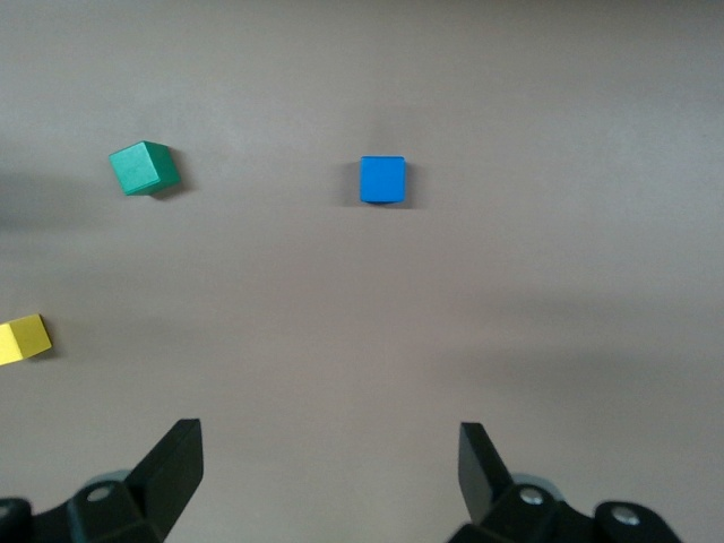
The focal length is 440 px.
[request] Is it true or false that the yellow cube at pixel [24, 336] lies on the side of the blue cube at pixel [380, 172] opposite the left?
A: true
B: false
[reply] B
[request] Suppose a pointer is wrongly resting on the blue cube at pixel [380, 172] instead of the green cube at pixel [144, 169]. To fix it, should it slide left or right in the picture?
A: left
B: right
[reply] A
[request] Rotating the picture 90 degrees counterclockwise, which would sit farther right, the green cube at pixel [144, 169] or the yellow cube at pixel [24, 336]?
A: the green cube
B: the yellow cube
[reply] B
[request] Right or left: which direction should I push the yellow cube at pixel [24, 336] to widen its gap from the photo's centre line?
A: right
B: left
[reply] B
